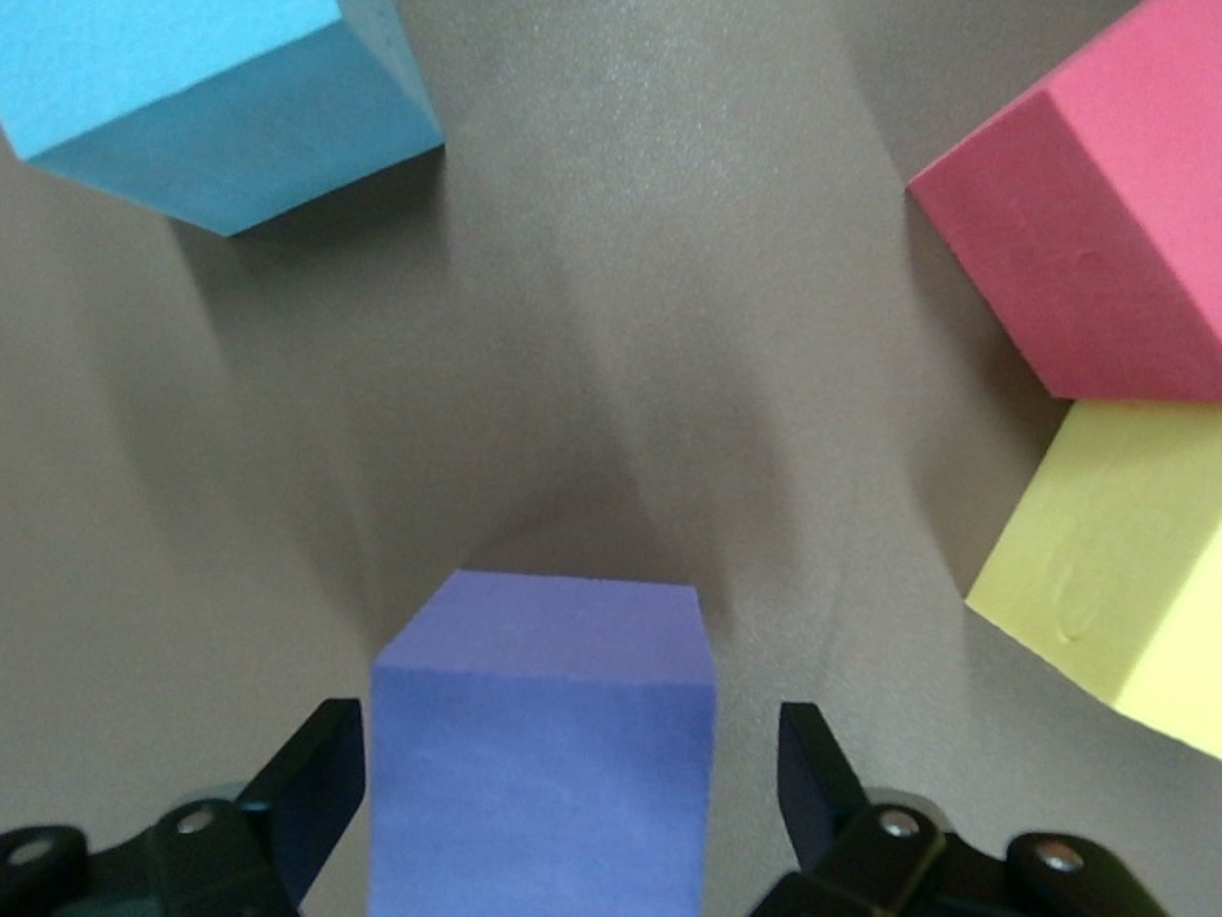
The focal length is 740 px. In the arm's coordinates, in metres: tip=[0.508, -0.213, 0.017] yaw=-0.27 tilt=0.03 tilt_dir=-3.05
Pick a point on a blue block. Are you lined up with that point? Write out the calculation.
Blue block: pixel (212, 98)
Where the gripper would land: (570, 746)
Error right in the image ~ -0.052 m
Error up in the image ~ 0.128 m
Image right, in the arm's axes = (cos(yaw), sin(yaw)) = (cos(-0.27), sin(-0.27)) = (0.964, -0.267)
Image up, in the arm's axes = (-sin(yaw), cos(yaw)) = (0.267, 0.964)
Move = error right * image right + error up * image up = -0.052 * (0.964, -0.267) + 0.128 * (0.267, 0.964) = (-0.016, 0.137) m
Goal = tip + move = (0.508, -0.213) + (-0.016, 0.137) = (0.492, -0.076) m
Distance to move = sqrt((-0.016)**2 + 0.137**2) = 0.138 m
Lined up (within 0.02 m)? 0.138 >= 0.02, so no
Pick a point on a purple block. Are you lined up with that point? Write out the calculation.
Purple block: pixel (543, 755)
Where the gripper would land: (570, 746)
Error right in the image ~ 0.000 m
Error up in the image ~ 0.016 m
Image right, in the arm's axes = (cos(yaw), sin(yaw)) = (cos(-0.27), sin(-0.27)) = (0.964, -0.267)
Image up, in the arm's axes = (-sin(yaw), cos(yaw)) = (0.267, 0.964)
Move = error right * image right + error up * image up = 0.000 * (0.964, -0.267) + 0.016 * (0.267, 0.964) = (0.004, 0.015) m
Goal = tip + move = (0.508, -0.213) + (0.004, 0.015) = (0.512, -0.198) m
Distance to move = sqrt(0.004**2 + 0.015**2) = 0.016 m
Lined up (within 0.02 m)? 0.016 < 0.02, so yes
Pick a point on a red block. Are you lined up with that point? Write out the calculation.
Red block: pixel (1100, 220)
Where the gripper would land: (570, 746)
Error right in the image ~ 0.094 m
Error up in the image ~ 0.104 m
Image right, in the arm's axes = (cos(yaw), sin(yaw)) = (cos(-0.27), sin(-0.27)) = (0.964, -0.267)
Image up, in the arm's axes = (-sin(yaw), cos(yaw)) = (0.267, 0.964)
Move = error right * image right + error up * image up = 0.094 * (0.964, -0.267) + 0.104 * (0.267, 0.964) = (0.118, 0.075) m
Goal = tip + move = (0.508, -0.213) + (0.118, 0.075) = (0.626, -0.138) m
Distance to move = sqrt(0.118**2 + 0.075**2) = 0.140 m
Lined up (within 0.02 m)? 0.140 >= 0.02, so no
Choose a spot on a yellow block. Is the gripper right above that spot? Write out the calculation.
Yellow block: pixel (1116, 572)
Where the gripper would land: (570, 746)
Error right in the image ~ 0.106 m
Error up in the image ~ 0.042 m
Image right, in the arm's axes = (cos(yaw), sin(yaw)) = (cos(-0.27), sin(-0.27)) = (0.964, -0.267)
Image up, in the arm's axes = (-sin(yaw), cos(yaw)) = (0.267, 0.964)
Move = error right * image right + error up * image up = 0.106 * (0.964, -0.267) + 0.042 * (0.267, 0.964) = (0.113, 0.012) m
Goal = tip + move = (0.508, -0.213) + (0.113, 0.012) = (0.621, -0.201) m
Distance to move = sqrt(0.113**2 + 0.012**2) = 0.114 m
Lined up (within 0.02 m)? 0.114 >= 0.02, so no
